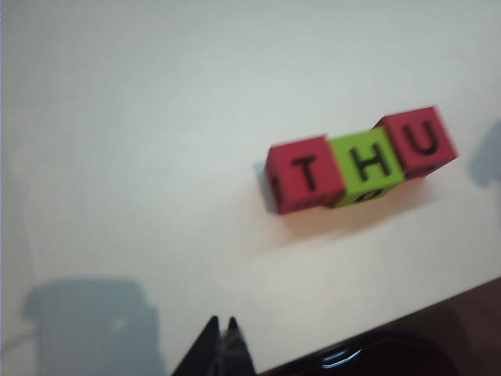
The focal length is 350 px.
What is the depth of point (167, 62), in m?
0.37
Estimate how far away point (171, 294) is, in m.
0.30
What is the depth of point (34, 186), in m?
0.32
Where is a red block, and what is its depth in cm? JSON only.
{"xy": [303, 172], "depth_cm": 28.9}
